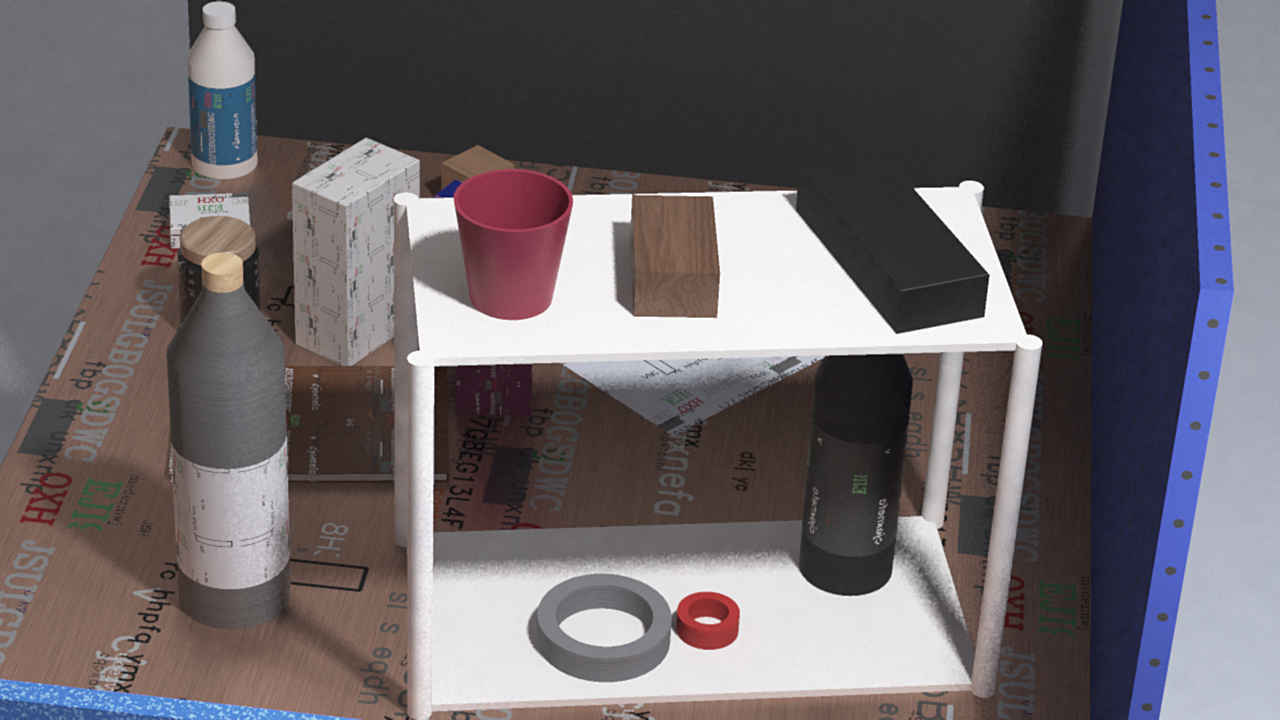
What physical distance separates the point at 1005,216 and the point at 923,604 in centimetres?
62.0

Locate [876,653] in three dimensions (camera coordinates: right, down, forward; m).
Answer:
(0.185, 0.229, 2.485)

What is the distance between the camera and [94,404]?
2.729 meters

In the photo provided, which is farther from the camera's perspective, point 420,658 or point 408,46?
point 408,46

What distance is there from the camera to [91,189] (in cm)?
456.0

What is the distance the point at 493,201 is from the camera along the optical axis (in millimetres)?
2294

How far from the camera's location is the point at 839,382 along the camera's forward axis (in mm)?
2442

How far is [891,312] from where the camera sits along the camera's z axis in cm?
228.3

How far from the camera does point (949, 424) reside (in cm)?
257.3

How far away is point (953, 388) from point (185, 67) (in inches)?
100.03

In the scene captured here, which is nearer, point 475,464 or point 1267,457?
point 475,464

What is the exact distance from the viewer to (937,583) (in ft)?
8.403

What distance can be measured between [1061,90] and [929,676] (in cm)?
86.6

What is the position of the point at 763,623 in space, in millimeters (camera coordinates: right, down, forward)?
(97, 208, 2510)

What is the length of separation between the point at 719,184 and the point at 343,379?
0.495 metres

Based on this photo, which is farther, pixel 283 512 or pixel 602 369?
pixel 602 369

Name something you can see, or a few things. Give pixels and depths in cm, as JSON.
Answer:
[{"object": "bottle", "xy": [855, 472], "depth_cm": 247.4}, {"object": "cup", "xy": [512, 240], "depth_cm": 222.5}]

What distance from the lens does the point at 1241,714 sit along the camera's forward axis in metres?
3.706
